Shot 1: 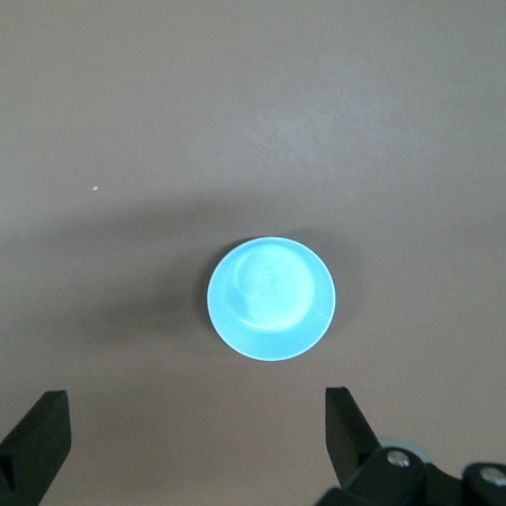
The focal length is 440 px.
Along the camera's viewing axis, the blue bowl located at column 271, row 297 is 45.0cm out.
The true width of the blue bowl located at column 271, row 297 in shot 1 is 12.3cm.
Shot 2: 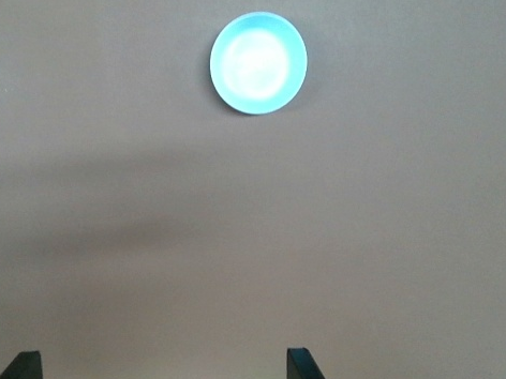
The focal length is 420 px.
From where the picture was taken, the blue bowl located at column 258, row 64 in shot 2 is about 54.8cm away.
